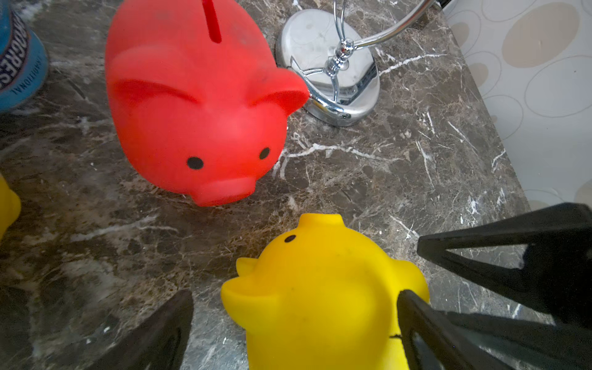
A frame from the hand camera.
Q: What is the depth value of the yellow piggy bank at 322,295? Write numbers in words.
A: Ten centimetres
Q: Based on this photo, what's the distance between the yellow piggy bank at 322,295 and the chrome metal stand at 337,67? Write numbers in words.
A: Twenty-four centimetres
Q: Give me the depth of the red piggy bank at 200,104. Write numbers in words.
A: Nine centimetres
